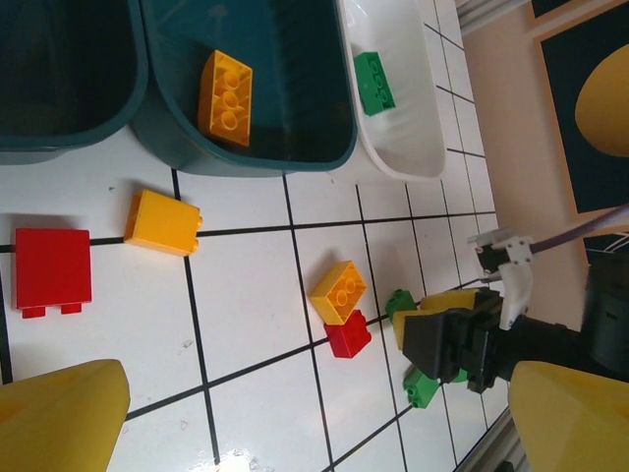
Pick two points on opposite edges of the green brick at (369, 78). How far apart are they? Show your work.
Real size ≈ 6.2 cm
Opposite edges: (361, 53), (381, 111)
Size in the image = √((381 - 361)² + (111 - 53)²) = 61 px
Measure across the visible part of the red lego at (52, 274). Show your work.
Real size ≈ 3.7 cm
Opposite edges: (52, 229), (53, 305)
Size in the image = √((53 - 52)² + (305 - 229)²) = 76 px
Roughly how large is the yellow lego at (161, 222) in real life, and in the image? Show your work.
Real size ≈ 4.0 cm
Opposite edges: (129, 214), (196, 231)
Size in the image = √((196 - 129)² + (231 - 214)²) = 69 px
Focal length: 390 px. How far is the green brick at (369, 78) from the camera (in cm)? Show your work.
Distance from the camera = focal length × real size / size in the image = 390 × 6.2 / 61 = 39.6 cm
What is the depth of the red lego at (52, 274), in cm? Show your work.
Distance from the camera = focal length × real size / size in the image = 390 × 3.7 / 76 = 19.0 cm
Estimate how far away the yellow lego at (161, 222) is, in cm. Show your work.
Distance from the camera = focal length × real size / size in the image = 390 × 4.0 / 69 = 22.6 cm
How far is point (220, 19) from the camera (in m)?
0.306
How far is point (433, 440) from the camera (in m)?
0.430
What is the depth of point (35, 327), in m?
0.194
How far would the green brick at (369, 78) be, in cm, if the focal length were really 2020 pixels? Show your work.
Distance from the camera = focal length × real size / size in the image = 2020 × 6.2 / 61 = 205.3 cm
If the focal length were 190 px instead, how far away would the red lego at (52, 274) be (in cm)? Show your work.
Distance from the camera = focal length × real size / size in the image = 190 × 3.7 / 76 = 9.2 cm
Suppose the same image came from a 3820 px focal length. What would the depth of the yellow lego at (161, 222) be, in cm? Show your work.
Distance from the camera = focal length × real size / size in the image = 3820 × 4.0 / 69 = 221.4 cm
